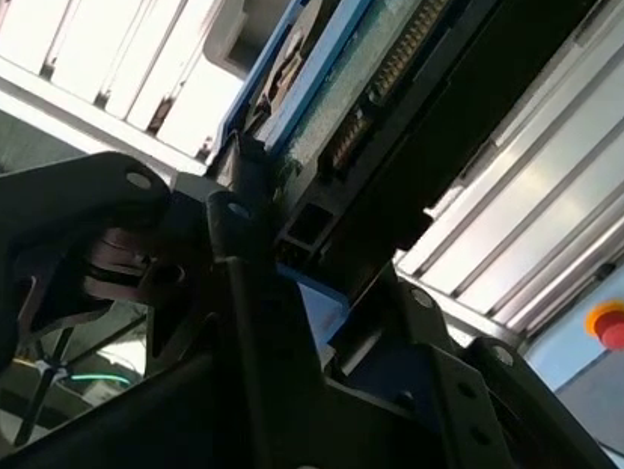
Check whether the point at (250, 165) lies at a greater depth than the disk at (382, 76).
yes

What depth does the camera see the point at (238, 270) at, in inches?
3.7 in

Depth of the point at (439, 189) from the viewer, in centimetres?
11.3 cm

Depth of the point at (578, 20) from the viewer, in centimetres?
9.9 cm

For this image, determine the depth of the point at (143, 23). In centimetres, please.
37.9 cm

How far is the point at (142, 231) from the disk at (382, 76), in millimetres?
51 mm

